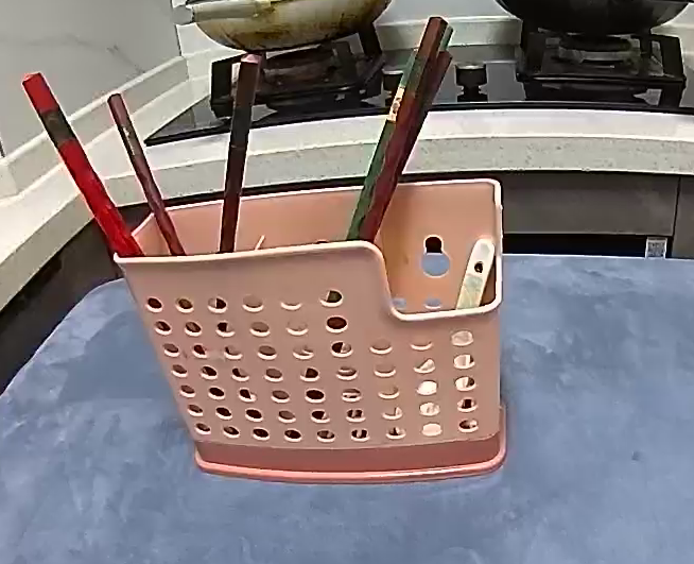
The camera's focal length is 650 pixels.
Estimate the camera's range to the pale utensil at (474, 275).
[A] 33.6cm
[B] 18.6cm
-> [A]
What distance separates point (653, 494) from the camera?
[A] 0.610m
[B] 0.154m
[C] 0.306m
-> [C]
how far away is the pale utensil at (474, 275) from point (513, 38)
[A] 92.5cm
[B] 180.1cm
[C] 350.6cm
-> [A]
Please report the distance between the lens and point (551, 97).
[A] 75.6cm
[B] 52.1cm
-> [A]
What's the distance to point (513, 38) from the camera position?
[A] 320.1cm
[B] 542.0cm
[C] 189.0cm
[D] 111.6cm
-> [D]
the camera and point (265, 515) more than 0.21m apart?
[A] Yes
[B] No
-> [A]
